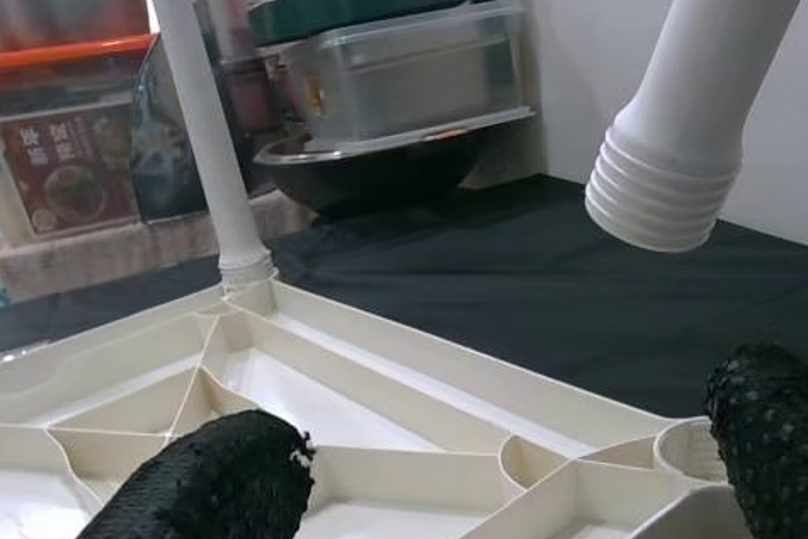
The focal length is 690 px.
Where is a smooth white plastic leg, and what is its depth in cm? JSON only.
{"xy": [669, 160], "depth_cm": 25.3}
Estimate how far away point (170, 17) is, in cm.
56.0
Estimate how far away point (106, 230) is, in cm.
114.8
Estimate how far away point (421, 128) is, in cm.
96.0
